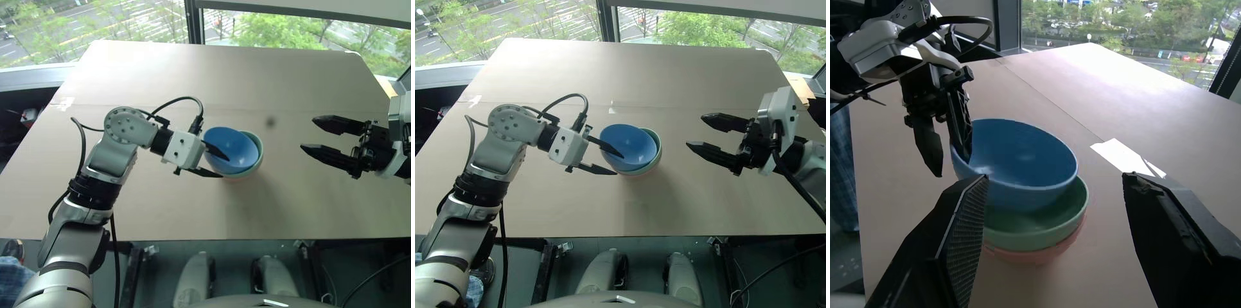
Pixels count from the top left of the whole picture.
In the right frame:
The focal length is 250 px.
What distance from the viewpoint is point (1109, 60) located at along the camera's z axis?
31.92 inches

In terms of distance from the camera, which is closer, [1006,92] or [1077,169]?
[1077,169]

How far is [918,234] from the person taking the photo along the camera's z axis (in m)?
0.064

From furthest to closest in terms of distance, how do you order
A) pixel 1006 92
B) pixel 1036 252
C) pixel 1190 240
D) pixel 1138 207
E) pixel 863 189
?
pixel 1006 92, pixel 863 189, pixel 1036 252, pixel 1138 207, pixel 1190 240

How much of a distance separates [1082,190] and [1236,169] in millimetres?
327

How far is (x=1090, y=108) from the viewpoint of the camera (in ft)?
1.847

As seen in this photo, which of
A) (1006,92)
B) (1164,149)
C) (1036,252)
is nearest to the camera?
(1036,252)

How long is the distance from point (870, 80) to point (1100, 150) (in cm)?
35.6

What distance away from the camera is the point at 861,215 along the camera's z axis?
32.0 centimetres

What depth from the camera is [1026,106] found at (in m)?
0.568

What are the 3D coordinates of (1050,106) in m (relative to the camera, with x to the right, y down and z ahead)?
(0.041, -0.106, 0.570)

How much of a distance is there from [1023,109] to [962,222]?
0.500m

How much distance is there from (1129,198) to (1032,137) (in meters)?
0.220

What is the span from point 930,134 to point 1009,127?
0.301 feet

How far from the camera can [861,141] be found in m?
0.427

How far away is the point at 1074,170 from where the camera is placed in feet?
0.823

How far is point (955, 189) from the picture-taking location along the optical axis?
0.081 metres

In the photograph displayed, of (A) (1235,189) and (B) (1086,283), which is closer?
(B) (1086,283)

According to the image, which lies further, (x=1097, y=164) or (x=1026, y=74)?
(x=1026, y=74)

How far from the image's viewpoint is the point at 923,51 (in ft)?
0.673

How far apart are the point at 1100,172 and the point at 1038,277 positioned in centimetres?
19.8

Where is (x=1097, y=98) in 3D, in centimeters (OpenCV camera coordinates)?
(15.5, -13.2, 60.3)

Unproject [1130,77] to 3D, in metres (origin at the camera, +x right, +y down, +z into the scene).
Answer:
(0.281, -0.217, 0.717)
